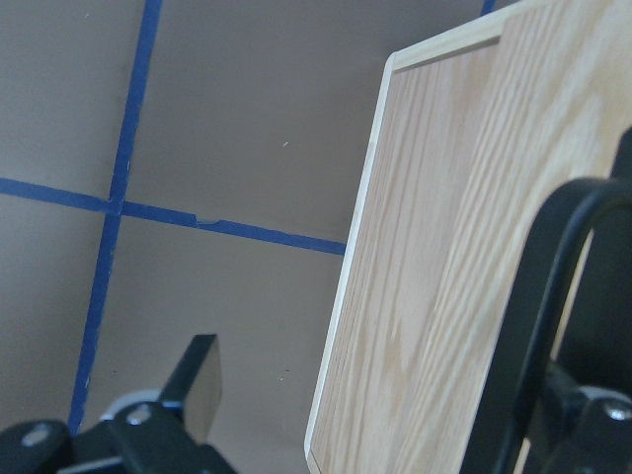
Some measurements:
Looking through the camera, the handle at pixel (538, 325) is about 11 cm away.
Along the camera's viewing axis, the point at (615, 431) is 9 cm out.
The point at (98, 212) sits 31 cm from the camera.
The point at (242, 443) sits 38 cm from the camera.
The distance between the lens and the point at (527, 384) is 11 cm.
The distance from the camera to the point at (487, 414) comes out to 12 cm.
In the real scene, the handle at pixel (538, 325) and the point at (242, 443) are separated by 33 cm, point to point.
